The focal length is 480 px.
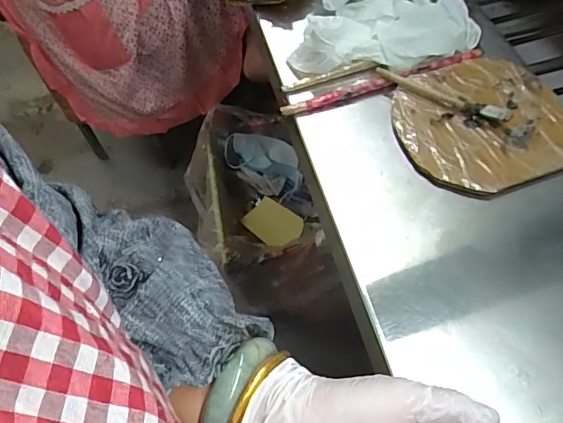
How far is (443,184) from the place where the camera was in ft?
1.34

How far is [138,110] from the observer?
1.14 meters

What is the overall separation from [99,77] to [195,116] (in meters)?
0.23

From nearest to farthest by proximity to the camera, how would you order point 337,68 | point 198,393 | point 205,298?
1. point 198,393
2. point 205,298
3. point 337,68

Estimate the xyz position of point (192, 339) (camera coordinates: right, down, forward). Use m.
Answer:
(-0.052, 0.075, 0.283)

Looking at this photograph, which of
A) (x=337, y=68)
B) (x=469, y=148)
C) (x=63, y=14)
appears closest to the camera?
(x=469, y=148)

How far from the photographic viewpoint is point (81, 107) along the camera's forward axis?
1170 mm

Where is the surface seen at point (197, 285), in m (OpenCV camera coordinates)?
(-0.053, 0.047, 0.303)

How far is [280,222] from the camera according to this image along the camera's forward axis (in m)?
0.89

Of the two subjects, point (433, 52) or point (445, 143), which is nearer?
point (445, 143)

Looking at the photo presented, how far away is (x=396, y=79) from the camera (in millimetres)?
472

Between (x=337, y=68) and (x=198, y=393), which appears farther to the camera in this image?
(x=337, y=68)

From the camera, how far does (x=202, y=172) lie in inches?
37.27

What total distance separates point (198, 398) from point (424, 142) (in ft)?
0.96

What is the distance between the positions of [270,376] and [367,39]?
36.1 cm

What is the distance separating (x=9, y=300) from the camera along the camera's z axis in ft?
0.50

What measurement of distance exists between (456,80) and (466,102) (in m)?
0.04

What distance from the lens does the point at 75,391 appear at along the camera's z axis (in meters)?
0.17

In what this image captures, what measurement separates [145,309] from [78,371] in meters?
0.12

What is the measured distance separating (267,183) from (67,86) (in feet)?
1.82

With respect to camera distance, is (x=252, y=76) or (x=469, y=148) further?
(x=252, y=76)

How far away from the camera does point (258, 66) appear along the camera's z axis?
2.971ft

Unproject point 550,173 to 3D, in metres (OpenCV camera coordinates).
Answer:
(0.231, -0.032, 0.413)
